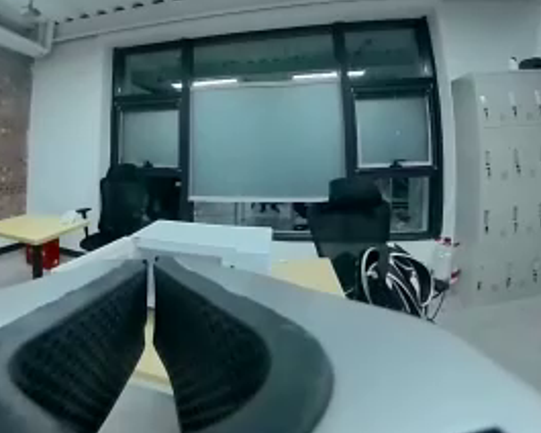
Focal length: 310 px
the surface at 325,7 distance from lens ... 2.627 metres.
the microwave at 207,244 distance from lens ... 0.992 metres.
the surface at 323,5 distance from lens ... 2.614 metres.
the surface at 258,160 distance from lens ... 3.345 metres.
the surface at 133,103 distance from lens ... 3.182 metres.
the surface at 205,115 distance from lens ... 3.249 metres.
